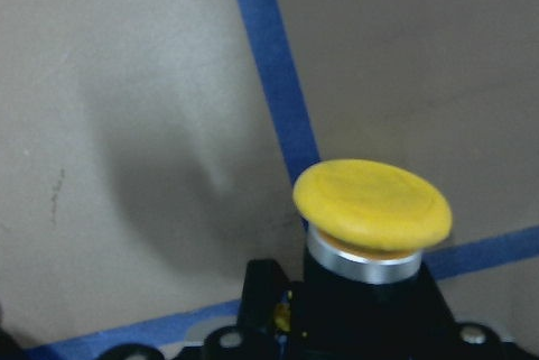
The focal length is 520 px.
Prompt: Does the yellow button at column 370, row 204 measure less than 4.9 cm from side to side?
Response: Yes

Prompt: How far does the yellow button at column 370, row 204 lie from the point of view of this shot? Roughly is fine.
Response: Depth: 12 cm.

